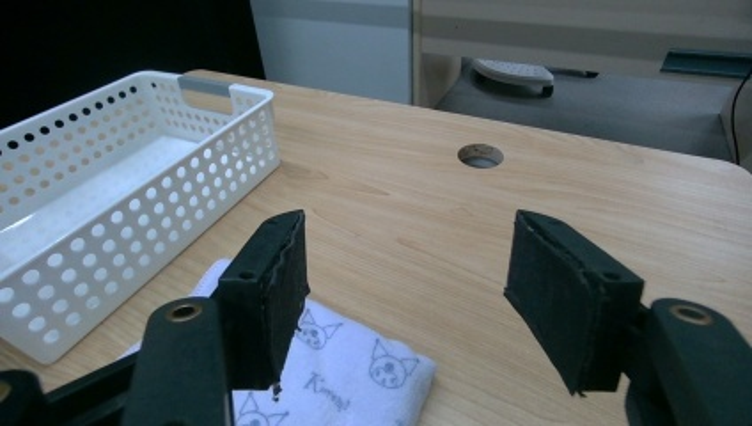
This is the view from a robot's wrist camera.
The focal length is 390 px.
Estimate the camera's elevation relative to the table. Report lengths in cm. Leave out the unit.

23.7

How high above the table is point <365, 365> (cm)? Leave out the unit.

2.9

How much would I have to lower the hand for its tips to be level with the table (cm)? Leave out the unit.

15.8

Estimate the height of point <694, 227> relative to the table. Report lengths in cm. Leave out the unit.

0.0

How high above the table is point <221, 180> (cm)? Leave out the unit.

3.7

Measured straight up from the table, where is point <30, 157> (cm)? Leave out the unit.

5.0

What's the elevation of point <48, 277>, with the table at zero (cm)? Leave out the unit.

6.2

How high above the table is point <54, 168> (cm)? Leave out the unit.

3.0

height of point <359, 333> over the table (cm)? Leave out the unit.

2.9

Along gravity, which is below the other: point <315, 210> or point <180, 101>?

point <315, 210>

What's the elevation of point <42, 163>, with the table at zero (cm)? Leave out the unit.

4.0

